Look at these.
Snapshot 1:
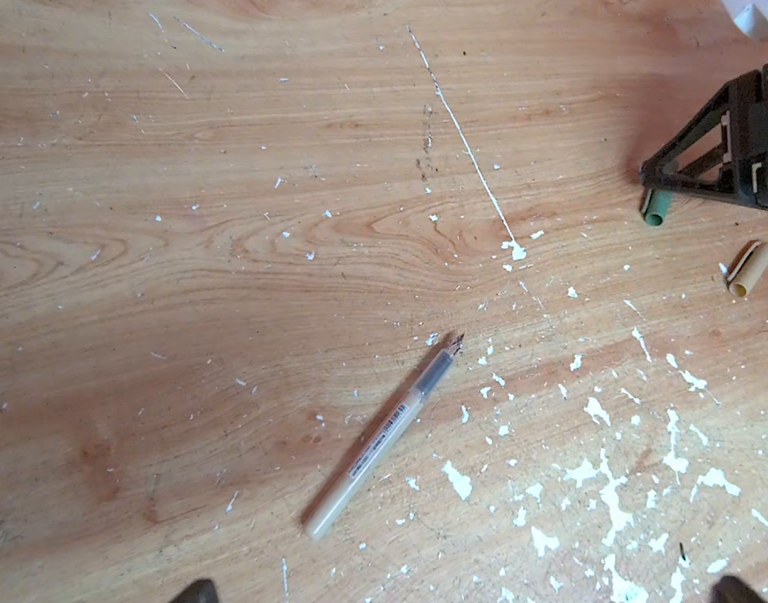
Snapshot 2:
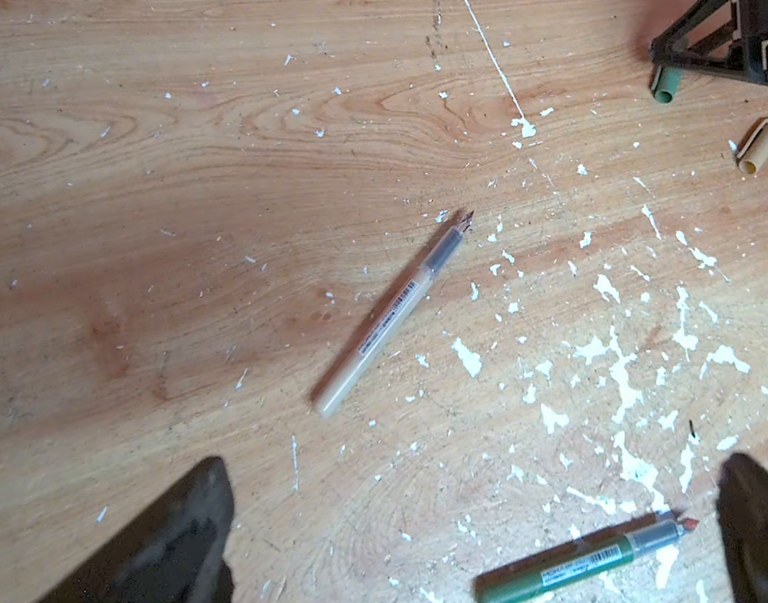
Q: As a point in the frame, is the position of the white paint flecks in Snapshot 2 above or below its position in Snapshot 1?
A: Above.
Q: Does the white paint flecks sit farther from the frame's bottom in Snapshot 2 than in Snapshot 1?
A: Yes.
